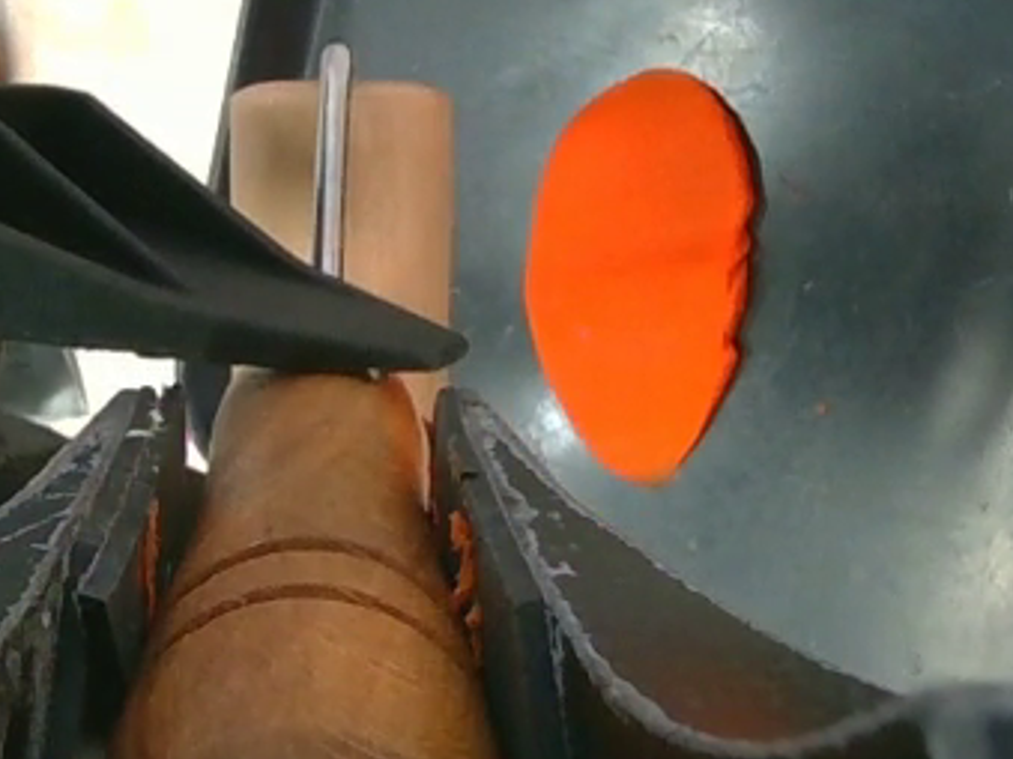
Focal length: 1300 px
Prompt: Which object has less sideways clearance from the picture's left border, the dough or the grooved handle?
1: the grooved handle 2: the dough
Response: 1: the grooved handle

Prompt: If you scanned the image starting at its left edge, which would you reach last, the grooved handle or the dough?
1: the grooved handle 2: the dough
Response: 2: the dough

Prompt: In a NumPy image array indexed as img[row, col] with row 0 at the top, is the row index of the grooved handle larger than that of the dough?
1: yes 2: no
Response: 1: yes

